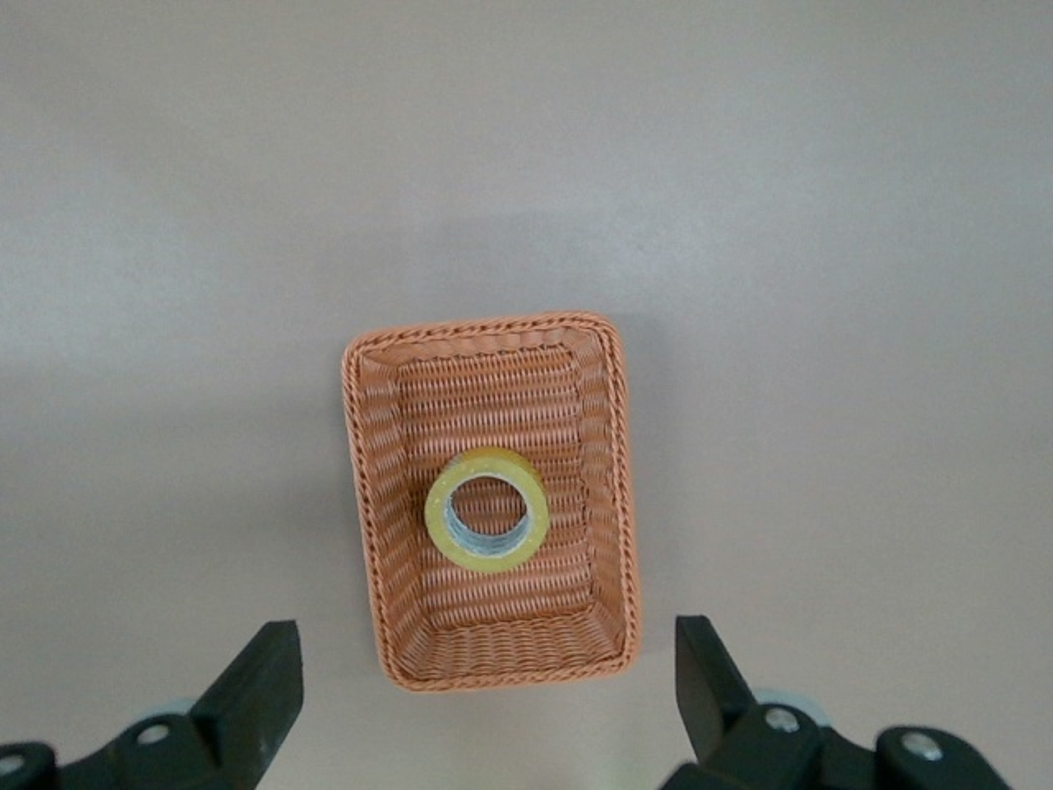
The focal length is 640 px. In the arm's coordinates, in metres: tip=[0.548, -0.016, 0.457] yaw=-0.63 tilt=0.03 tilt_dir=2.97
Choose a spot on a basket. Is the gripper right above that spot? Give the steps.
Basket: pixel (532, 385)
Where the gripper would land: (528, 398)
Offset right in the picture ~ 0.003 m
Offset up in the picture ~ 0.012 m
Picture right, in the arm's axes = (cos(yaw), sin(yaw)) = (cos(-0.63), sin(-0.63)) = (0.808, -0.589)
Picture up, in the arm's axes = (-sin(yaw), cos(yaw)) = (0.589, 0.808)
Move = offset right * picture right + offset up * picture up = 0.003 * (0.808, -0.589) + 0.012 * (0.589, 0.808) = (0.009, 0.008) m
Target = tip + move = (0.548, -0.016) + (0.009, 0.008) = (0.557, -0.008) m
Length of the move = sqrt(0.009**2 + 0.008**2) = 0.012 m
Lined up (within 0.02 m)? 0.012 < 0.02, so yes
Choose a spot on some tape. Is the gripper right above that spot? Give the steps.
Tape: pixel (481, 552)
Where the gripper would land: (528, 398)
Offset right in the picture ~ -0.046 m
Offset up in the picture ~ -0.141 m
Picture right, in the arm's axes = (cos(yaw), sin(yaw)) = (cos(-0.63), sin(-0.63)) = (0.808, -0.589)
Picture up, in the arm's axes = (-sin(yaw), cos(yaw)) = (0.589, 0.808)
Move = offset right * picture right + offset up * picture up = -0.046 * (0.808, -0.589) + (-0.141) * (0.589, 0.808) = (-0.120, -0.087) m
Target = tip + move = (0.548, -0.016) + (-0.120, -0.087) = (0.428, -0.103) m
Length of the move = sqrt((-0.120)**2 + (-0.087)**2) = 0.148 m
Lined up (within 0.02 m)? 0.148 >= 0.02, so no
